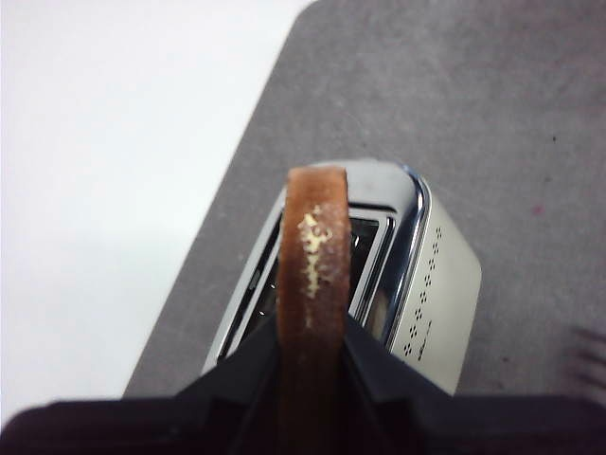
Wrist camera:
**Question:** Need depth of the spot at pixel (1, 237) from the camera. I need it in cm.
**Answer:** around 54.4 cm

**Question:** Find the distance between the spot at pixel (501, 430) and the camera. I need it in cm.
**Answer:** around 5.2 cm

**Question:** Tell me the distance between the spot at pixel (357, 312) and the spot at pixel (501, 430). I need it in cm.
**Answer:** around 25.6 cm

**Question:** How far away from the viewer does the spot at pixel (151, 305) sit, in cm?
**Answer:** around 71.7 cm

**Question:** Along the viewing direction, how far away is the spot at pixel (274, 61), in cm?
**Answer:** around 88.1 cm

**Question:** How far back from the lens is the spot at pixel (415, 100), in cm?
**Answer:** around 61.9 cm

